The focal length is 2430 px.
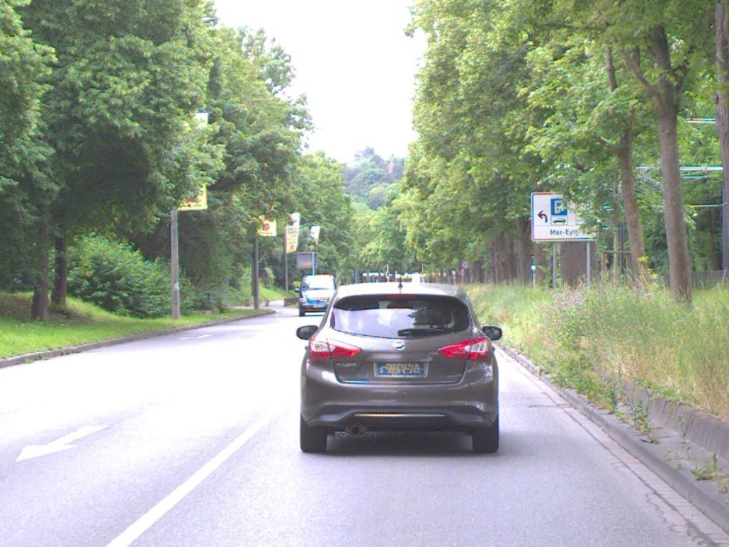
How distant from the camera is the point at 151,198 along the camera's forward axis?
7495 centimetres

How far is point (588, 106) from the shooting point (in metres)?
50.8

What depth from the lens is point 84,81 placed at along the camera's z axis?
6922cm

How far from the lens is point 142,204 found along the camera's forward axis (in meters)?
79.3

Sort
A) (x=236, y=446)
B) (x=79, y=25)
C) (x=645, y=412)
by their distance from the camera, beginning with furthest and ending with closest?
(x=79, y=25)
(x=645, y=412)
(x=236, y=446)

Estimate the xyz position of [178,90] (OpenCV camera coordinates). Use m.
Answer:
(-5.25, -5.15, 69.01)

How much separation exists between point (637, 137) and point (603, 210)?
12.4 meters

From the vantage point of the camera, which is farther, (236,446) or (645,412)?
(645,412)

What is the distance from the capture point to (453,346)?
2049 centimetres

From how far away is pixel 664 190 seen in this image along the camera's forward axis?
50.2 metres

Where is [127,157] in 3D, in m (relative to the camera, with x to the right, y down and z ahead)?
(-7.09, -3.44, 73.07)

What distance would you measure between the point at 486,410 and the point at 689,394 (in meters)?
4.15

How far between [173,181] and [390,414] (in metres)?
52.1

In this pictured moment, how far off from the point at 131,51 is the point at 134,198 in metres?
6.40

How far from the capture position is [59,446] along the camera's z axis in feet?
75.1

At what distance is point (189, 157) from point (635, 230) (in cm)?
1781

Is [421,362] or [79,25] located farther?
[79,25]

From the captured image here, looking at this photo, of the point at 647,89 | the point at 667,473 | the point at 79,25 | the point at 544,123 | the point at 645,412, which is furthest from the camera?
the point at 79,25

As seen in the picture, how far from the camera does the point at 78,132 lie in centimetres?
6846

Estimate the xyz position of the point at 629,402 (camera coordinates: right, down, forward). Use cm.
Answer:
(290, 141, 2645)

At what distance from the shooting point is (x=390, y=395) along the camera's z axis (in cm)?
2029

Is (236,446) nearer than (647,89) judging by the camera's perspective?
Yes

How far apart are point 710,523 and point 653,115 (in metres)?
33.8
